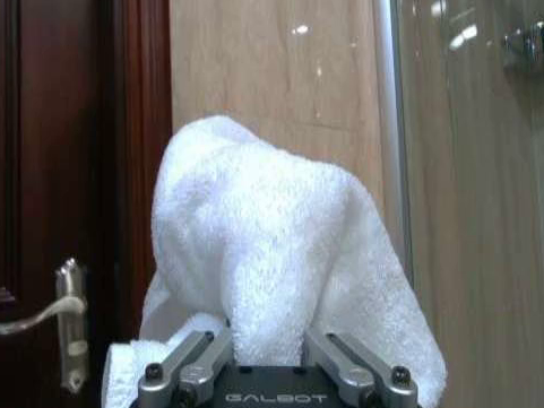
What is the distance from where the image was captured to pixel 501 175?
47.27 inches

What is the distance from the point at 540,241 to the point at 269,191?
1465 millimetres

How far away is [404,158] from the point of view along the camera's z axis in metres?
0.830

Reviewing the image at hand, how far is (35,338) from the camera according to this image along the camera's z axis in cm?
52.2

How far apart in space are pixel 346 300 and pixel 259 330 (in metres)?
0.060

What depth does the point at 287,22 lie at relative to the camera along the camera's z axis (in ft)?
2.308

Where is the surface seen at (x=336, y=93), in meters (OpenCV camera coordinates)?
(0.130, -0.171, 0.769)

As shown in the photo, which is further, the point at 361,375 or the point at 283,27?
the point at 283,27

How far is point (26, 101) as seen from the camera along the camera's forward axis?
548 mm

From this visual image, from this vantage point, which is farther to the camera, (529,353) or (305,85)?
(529,353)

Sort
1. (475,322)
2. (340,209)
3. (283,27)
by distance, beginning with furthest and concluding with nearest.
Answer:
1. (475,322)
2. (283,27)
3. (340,209)

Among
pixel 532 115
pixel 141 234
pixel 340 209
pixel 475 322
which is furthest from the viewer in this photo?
pixel 532 115

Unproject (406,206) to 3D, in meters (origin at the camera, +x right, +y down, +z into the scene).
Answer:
(0.290, 0.004, 0.825)

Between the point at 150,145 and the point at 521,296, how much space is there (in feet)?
4.054

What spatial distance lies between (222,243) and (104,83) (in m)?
0.466

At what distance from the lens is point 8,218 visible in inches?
20.79

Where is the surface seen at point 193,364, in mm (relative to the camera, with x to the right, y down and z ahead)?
(-31, 47, 141)

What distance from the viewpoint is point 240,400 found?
129 mm

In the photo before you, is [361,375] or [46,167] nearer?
[361,375]

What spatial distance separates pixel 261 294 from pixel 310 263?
0.093 ft

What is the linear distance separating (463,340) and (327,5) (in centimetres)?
83.0

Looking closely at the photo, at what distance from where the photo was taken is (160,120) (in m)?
0.528

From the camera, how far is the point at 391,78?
0.837 metres
